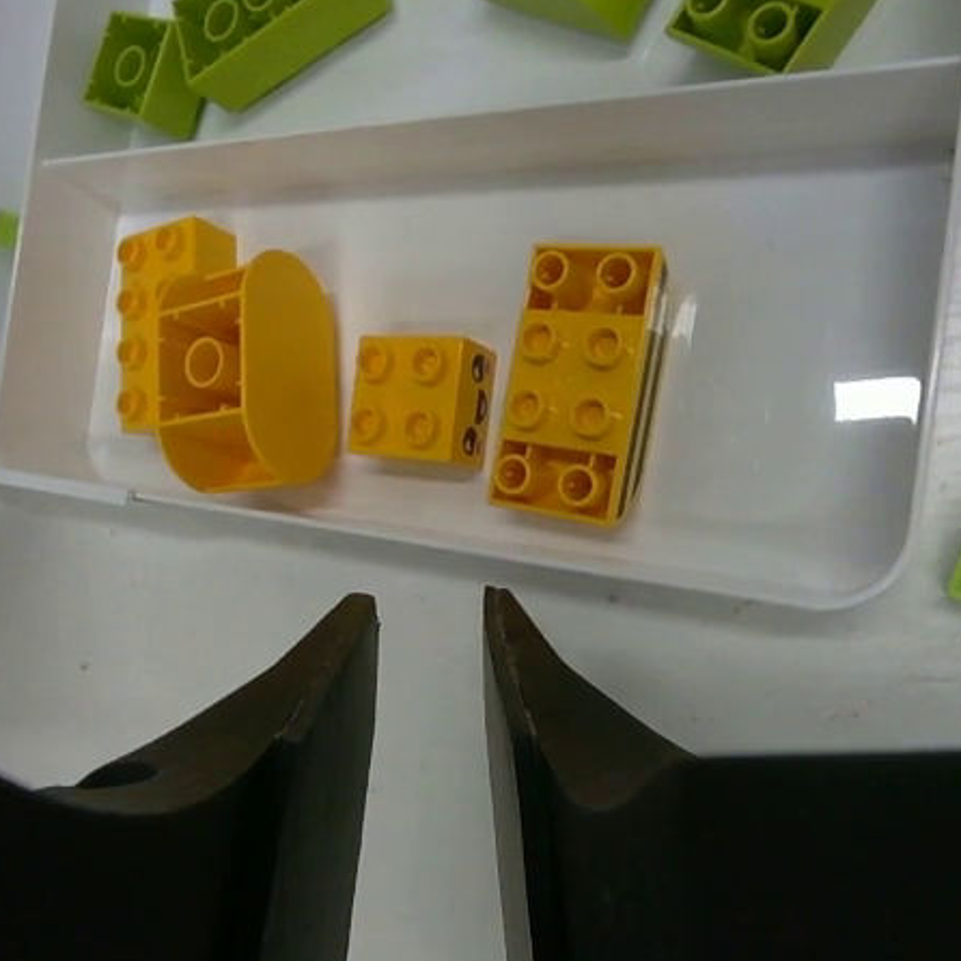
1. Rotate this image 180 degrees: would the glossy lime green brick at (772,24) then appear higher than the studded yellow-orange brick at (423,386)?
no
2. To slide the studded yellow-orange brick at (423,386) away from the glossy lime green brick at (772,24), which way do I push it, left or right, from the camera's view?
left
3. A horizontal line sweeps down the photo from the top edge. Which of the glossy lime green brick at (772,24) or the studded yellow-orange brick at (423,386) does it touch first?
the glossy lime green brick
4. Which edge of the image, right or left, is the gripper closer to than the glossy lime green brick at (772,24) is?
left
